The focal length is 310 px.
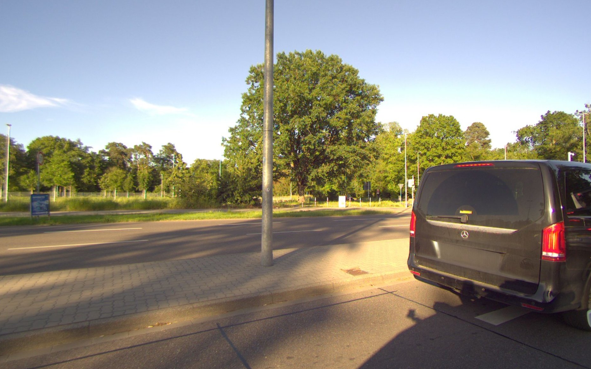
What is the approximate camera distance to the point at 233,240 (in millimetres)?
8533

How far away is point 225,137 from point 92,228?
3440 centimetres

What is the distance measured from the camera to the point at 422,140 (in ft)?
251

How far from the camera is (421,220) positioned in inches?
160

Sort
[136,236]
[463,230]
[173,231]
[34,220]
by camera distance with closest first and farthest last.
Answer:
[463,230], [136,236], [173,231], [34,220]

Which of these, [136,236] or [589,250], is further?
[136,236]

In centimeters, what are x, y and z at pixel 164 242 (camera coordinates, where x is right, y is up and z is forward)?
(-343, -145, 823)

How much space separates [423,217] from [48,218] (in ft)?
50.8

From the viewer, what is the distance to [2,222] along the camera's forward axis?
12.7 m

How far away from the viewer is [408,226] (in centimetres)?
434

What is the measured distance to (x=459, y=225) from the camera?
363 cm

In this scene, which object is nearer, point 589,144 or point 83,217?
point 83,217

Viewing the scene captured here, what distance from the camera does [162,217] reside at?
15.6 metres

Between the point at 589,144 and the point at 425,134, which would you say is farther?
the point at 425,134

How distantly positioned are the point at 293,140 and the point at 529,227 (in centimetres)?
5009

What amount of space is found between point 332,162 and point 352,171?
11.0 feet

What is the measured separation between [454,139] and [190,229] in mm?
76011

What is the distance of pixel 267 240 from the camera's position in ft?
28.4

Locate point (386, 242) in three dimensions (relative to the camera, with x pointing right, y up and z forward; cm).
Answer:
(226, -138, 770)

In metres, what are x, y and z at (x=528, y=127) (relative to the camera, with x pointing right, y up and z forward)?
(58.98, 13.99, 78.63)

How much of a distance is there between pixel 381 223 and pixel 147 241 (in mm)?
9239

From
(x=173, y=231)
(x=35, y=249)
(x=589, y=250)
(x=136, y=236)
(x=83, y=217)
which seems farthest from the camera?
(x=83, y=217)

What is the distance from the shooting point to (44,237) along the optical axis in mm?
8908
